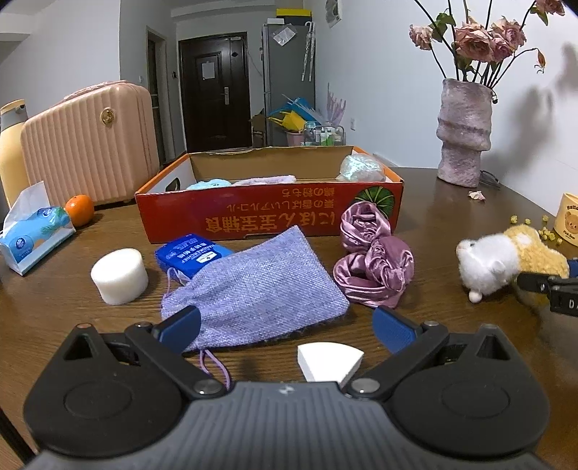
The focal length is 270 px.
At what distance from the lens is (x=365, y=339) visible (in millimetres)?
192

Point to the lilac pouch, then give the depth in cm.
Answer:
[253, 278], 19.9 cm

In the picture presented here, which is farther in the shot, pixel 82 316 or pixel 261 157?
pixel 261 157

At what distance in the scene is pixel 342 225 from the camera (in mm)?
271

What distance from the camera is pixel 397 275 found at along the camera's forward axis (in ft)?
0.630

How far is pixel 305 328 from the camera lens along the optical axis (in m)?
0.193

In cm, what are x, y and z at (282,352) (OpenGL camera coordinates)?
(-0.4, -8.0, -18.5)

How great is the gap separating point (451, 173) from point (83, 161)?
76.6 centimetres

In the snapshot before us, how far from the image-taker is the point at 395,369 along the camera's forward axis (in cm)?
6.6

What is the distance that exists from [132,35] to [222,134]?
8.447ft

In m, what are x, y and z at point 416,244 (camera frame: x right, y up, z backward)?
(0.159, -0.004, -0.309)

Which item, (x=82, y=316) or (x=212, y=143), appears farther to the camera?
(x=212, y=143)

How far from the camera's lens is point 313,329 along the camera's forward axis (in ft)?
0.667

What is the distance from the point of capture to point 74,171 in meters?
0.391

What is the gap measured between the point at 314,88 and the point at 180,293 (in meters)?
3.006

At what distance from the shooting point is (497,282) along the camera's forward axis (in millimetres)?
193

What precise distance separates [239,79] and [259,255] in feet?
15.363

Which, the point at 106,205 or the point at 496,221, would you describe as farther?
the point at 106,205
